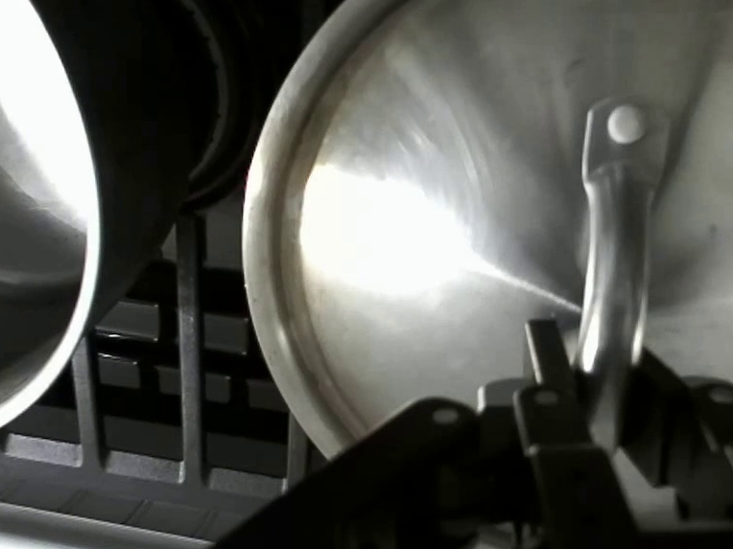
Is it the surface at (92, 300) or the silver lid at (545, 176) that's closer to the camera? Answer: silver lid at (545, 176)
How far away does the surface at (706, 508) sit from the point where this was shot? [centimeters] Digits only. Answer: 10
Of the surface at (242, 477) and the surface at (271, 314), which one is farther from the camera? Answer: surface at (242, 477)
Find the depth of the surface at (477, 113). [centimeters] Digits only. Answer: 17
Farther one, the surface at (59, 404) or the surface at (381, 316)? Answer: surface at (59, 404)
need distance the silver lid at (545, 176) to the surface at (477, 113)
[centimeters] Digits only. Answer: 2
